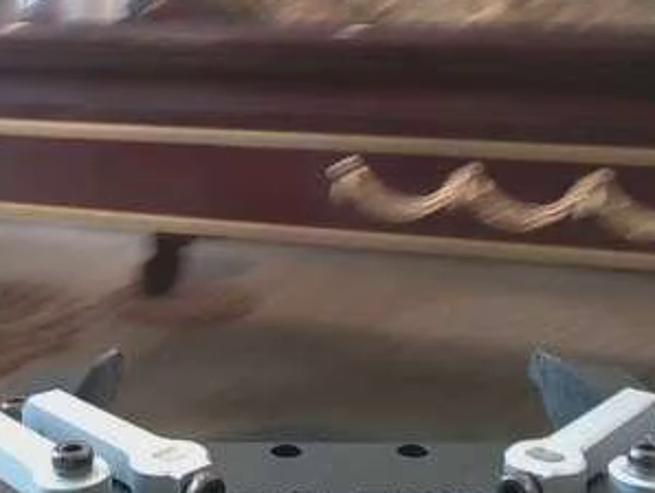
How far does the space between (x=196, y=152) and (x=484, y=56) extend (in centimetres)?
29.6

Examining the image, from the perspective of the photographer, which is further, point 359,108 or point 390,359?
point 390,359

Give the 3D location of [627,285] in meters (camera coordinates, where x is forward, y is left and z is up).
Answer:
(1.833, -0.622, -0.077)

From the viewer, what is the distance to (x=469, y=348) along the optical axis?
1.456 m

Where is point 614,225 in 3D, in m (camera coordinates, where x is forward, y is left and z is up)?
(0.765, -0.250, 0.019)

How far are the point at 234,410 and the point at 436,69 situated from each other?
626mm

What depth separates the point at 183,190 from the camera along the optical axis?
2.818 feet

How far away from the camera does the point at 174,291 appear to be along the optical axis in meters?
1.717

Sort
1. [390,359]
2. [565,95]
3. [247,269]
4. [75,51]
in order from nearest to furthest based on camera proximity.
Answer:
[565,95], [75,51], [390,359], [247,269]

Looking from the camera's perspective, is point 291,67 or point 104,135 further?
point 104,135

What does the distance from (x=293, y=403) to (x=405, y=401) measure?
0.158 meters

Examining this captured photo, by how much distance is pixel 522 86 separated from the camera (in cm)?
74.8

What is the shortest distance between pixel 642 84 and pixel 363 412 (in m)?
0.639

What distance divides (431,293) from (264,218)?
3.118ft

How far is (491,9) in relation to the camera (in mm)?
2274

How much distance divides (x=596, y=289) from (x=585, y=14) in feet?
2.972

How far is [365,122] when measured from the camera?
0.795 metres

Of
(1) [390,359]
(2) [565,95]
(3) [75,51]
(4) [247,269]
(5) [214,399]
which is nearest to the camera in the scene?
(2) [565,95]

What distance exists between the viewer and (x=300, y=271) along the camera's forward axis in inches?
74.52

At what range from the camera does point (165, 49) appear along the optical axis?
79.8 centimetres

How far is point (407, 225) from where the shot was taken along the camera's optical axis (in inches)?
31.90

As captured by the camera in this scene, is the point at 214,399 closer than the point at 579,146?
No

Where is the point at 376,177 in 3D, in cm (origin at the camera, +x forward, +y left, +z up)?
(80.7, -4.5, 6.6)
